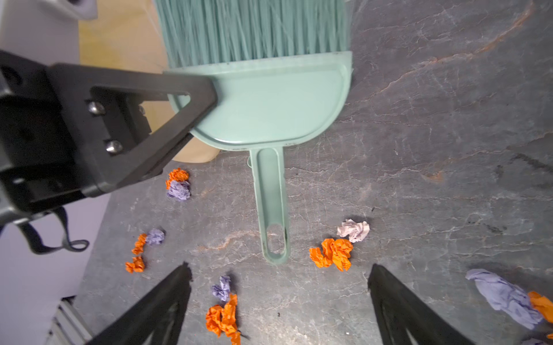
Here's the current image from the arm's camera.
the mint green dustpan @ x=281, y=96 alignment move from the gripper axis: 3 mm right, 69 mm up
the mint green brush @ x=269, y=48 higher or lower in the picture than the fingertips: higher
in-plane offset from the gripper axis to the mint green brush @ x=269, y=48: 4 mm left, 95 mm up
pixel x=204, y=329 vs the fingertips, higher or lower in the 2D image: lower
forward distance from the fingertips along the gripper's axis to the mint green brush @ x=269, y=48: 78 mm
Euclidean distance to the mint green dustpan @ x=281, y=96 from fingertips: 99 mm
